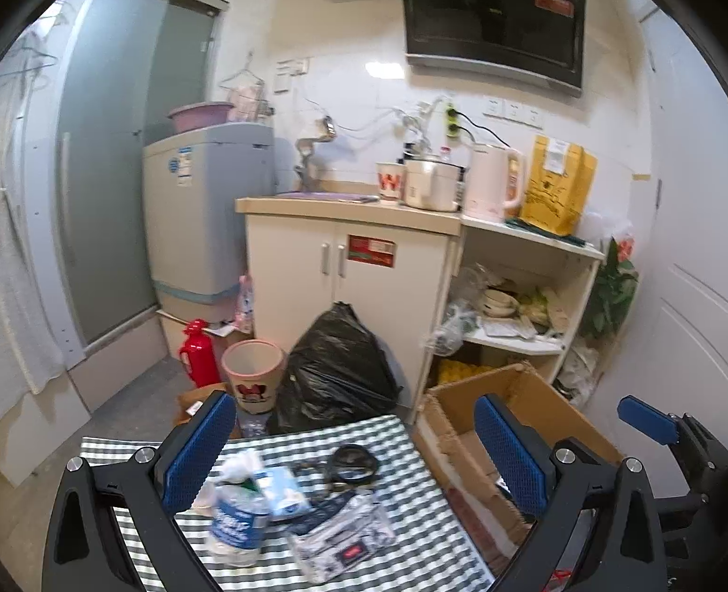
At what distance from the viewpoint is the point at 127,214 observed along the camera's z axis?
0.92 metres

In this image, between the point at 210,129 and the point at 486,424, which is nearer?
the point at 486,424

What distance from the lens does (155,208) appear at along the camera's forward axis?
930 mm

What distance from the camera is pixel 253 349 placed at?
110.1cm

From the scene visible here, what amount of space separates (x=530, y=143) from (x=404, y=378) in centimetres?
104.5

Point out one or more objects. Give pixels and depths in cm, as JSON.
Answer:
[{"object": "crushed plastic bottle", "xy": [236, 521], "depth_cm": 20.7}]

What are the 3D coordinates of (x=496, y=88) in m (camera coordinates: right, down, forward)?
(0.534, -0.840, 0.857)

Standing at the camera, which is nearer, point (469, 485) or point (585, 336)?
point (469, 485)

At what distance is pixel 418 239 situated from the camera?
2.616ft

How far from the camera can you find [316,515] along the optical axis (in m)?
0.28

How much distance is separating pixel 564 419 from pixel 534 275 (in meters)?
0.86

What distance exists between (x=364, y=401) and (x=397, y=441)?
46.2cm

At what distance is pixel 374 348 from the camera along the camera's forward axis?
84.3 cm

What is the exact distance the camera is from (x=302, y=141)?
105.2 centimetres

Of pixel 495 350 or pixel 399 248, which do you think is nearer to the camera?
pixel 399 248

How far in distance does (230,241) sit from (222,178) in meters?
0.25

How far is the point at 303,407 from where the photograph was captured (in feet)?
2.83

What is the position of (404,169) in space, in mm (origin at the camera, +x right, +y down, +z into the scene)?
(122, -374, 798)
